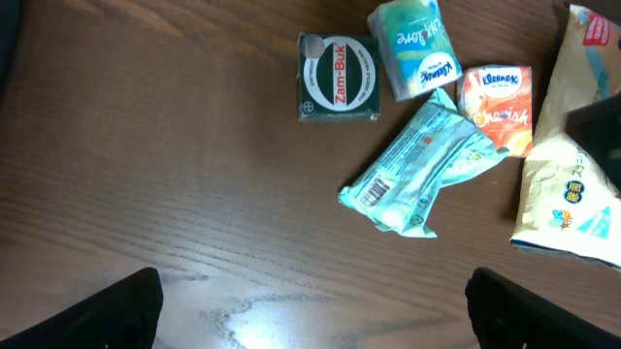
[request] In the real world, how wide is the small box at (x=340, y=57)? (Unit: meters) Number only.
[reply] 0.061
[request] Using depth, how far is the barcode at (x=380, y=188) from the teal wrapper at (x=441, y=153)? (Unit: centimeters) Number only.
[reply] 5.3
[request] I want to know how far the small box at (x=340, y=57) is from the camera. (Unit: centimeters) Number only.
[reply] 23.8
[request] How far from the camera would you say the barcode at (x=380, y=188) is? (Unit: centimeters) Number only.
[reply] 24.4
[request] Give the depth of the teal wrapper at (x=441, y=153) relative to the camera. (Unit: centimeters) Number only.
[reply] 24.1
